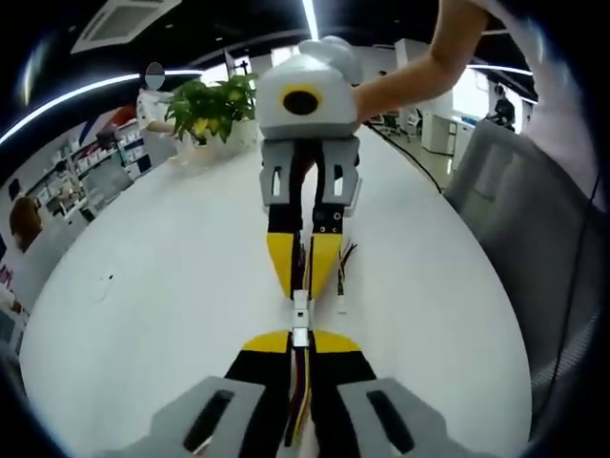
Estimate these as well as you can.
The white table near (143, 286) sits 21.3 cm from the camera.
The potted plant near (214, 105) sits 49.5 cm from the camera.
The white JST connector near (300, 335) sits 11.4 cm from the camera.
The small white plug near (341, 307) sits 17.4 cm from the camera.
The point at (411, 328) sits 14.4 cm from the camera.
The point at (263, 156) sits 16.0 cm from the camera.
